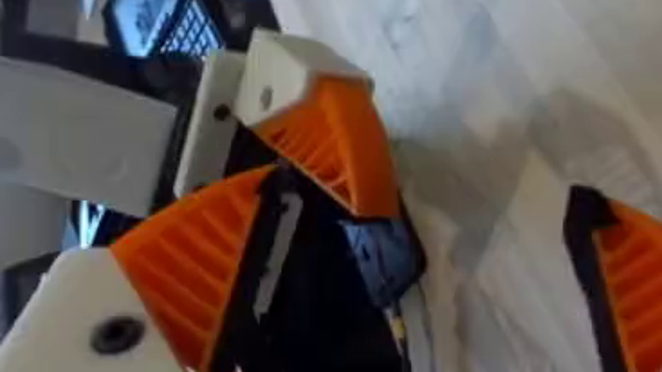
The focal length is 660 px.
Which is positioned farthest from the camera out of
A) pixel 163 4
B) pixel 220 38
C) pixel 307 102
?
pixel 163 4

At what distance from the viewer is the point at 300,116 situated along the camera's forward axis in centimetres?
26.1

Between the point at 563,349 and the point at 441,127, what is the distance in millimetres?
173

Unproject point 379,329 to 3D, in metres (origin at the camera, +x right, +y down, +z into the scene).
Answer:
(0.038, 0.109, 0.508)

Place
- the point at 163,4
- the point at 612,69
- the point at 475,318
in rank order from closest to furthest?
the point at 612,69
the point at 475,318
the point at 163,4

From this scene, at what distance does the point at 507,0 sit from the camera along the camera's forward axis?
0.40m

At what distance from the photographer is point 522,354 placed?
0.39 metres

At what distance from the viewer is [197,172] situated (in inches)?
12.14

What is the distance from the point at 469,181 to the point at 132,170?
0.695 feet

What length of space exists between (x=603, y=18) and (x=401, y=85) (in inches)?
7.44

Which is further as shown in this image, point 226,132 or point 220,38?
point 220,38

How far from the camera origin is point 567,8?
35.8cm

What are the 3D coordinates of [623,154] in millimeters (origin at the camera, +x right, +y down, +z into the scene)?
(151, -16, 326)

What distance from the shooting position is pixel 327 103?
247 millimetres

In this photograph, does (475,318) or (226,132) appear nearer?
(226,132)

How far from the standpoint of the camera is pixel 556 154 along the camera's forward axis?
1.198 feet

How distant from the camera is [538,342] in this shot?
37.6 centimetres

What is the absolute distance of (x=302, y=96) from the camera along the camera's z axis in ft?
0.82

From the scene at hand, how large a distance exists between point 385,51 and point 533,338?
25.3cm

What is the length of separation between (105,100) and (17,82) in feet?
0.12

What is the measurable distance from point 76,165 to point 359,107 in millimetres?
151

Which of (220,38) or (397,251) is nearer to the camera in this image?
(397,251)

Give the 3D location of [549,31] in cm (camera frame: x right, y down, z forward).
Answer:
(12.7, -9.0, 37.0)
